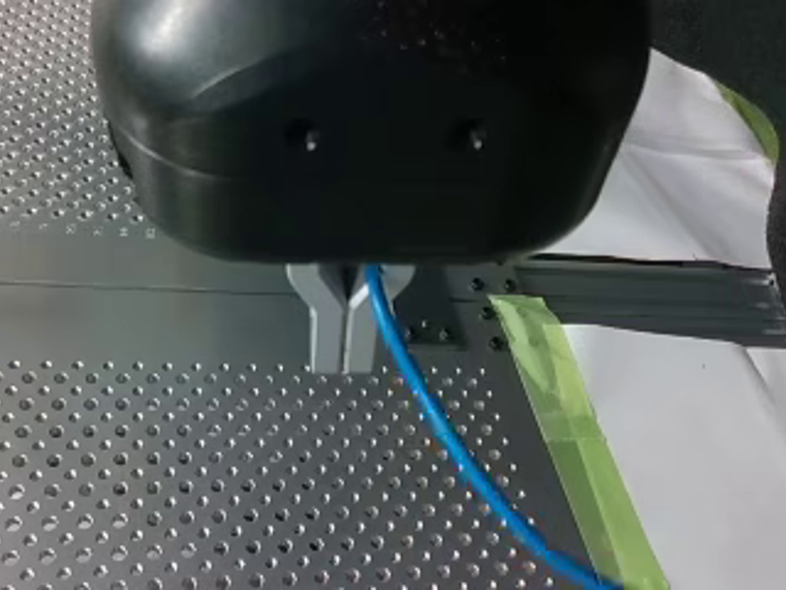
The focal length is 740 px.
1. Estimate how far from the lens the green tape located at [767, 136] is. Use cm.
88.7
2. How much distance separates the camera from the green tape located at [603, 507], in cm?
52.6
